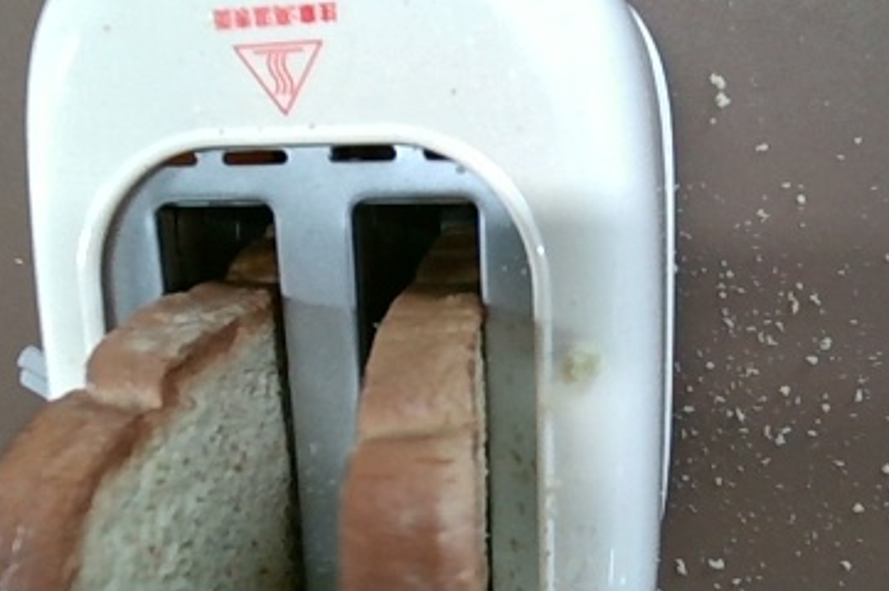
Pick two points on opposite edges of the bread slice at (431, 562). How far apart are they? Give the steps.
Physical size ≈ 1.8 cm
Opposite edges: (341, 562), (488, 562)
Size in pixels = 488 - 341 = 147 px
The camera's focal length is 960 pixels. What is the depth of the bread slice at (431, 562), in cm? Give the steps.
Distance = focal length * physical size / size in pixels = 960 * 1.8 / 147 = 11.8 cm
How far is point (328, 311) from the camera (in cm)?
19.2
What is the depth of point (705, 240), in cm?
33.2
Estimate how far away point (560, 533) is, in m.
0.185
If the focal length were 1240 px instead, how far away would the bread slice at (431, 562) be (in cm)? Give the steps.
Distance = focal length * physical size / size in pixels = 1240 * 1.8 / 147 = 15.2 cm
